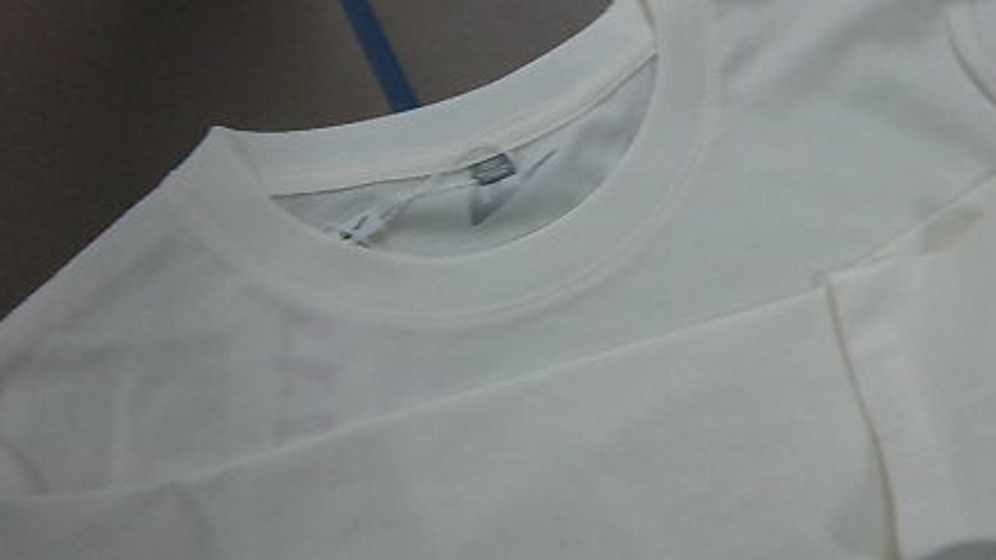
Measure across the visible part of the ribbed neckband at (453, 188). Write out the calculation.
Physical size ≈ 17.6 cm
Opposite edges: (248, 265), (711, 93)
Apparent size = sqrt((711 - 248)^2 + (265 - 93)^2) = 494 px
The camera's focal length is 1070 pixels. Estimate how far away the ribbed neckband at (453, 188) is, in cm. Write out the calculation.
Depth = focal length * physical size / apparent size = 1070 * 17.6 / 494 = 38.1 cm
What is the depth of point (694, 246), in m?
0.377
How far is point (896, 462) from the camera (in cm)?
34.7
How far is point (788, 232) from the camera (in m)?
0.381
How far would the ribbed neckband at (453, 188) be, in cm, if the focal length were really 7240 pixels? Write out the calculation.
Depth = focal length * physical size / apparent size = 7240 * 17.6 / 494 = 257.9 cm
